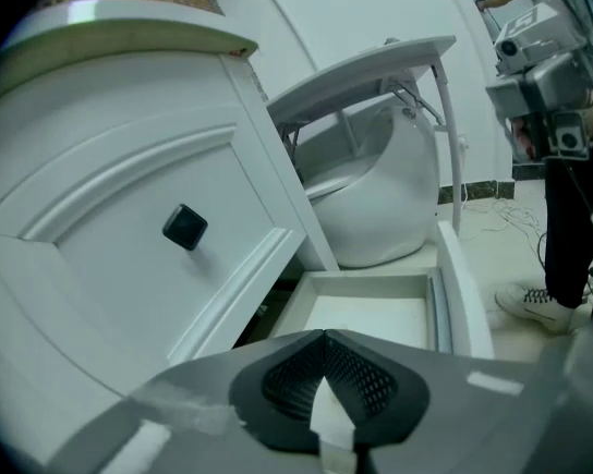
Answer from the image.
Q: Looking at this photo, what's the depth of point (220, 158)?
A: 16.1 centimetres
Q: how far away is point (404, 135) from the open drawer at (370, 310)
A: 54.4 centimetres
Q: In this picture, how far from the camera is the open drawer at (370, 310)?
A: 25.1 centimetres
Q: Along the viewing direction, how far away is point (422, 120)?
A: 39.8 centimetres
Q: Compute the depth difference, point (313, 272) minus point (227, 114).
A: 15.4 centimetres
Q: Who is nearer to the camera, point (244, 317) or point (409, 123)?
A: Point (244, 317)
